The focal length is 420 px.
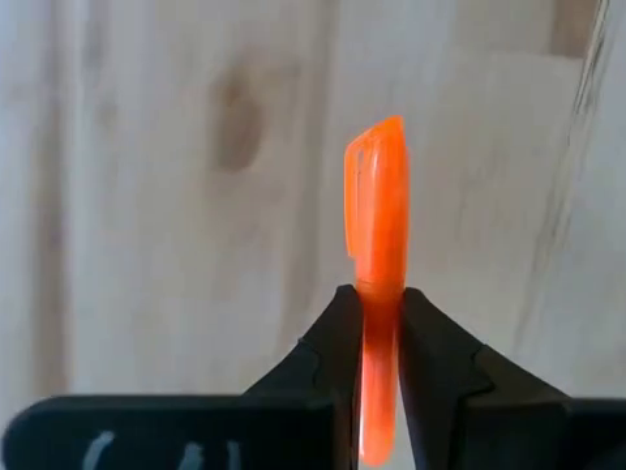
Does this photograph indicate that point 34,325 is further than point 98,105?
Yes

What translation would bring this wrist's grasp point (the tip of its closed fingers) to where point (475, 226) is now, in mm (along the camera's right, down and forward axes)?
(33, -23, 23)

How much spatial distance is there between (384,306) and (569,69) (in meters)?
0.088

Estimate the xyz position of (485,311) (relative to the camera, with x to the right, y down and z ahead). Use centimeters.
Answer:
(5.8, 2.6, 13.7)

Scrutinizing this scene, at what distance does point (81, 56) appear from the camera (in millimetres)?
141

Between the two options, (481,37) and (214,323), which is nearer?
(481,37)

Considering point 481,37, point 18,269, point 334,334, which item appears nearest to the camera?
point 334,334

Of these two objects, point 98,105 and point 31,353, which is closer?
point 98,105

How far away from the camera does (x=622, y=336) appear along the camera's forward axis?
0.130 meters

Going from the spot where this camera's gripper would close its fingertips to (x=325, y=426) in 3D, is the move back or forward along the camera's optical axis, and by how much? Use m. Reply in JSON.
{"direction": "back", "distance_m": 0.073}

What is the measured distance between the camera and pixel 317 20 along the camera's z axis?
126 millimetres

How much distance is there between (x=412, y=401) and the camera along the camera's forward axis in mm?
80

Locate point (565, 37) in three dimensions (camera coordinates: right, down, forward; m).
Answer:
(0.072, -0.056, 0.115)

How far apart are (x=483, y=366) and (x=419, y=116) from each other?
0.084m

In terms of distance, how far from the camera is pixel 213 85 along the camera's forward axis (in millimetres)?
136

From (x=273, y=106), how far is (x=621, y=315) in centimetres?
13.1

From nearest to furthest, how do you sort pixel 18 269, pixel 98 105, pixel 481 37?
1. pixel 481 37
2. pixel 98 105
3. pixel 18 269

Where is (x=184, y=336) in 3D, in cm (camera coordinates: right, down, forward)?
(-4.7, 3.7, 15.9)

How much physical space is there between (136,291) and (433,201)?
0.110 meters

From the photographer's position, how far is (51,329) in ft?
0.551

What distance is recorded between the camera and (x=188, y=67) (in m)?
0.136

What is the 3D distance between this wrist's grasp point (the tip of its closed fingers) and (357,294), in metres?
0.013

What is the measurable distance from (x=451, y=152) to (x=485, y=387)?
8.5 centimetres

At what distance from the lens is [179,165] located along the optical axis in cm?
14.4

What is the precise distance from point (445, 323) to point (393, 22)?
0.089m

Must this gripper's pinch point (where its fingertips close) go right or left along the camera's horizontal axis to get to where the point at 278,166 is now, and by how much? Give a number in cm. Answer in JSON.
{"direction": "left", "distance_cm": 3.0}

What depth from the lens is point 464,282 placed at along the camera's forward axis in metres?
0.136
